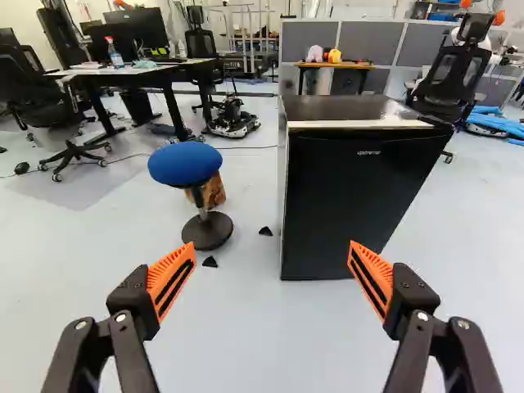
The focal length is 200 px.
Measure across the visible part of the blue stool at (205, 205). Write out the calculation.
Actual size ~ 58.3 cm
Opposite edges: (175, 144), (224, 242)
Size in pixels = sqrt((224 - 175)**2 + (242 - 144)**2) = 110 px
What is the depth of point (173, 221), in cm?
136.4
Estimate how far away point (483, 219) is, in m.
1.36
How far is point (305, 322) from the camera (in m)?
0.87
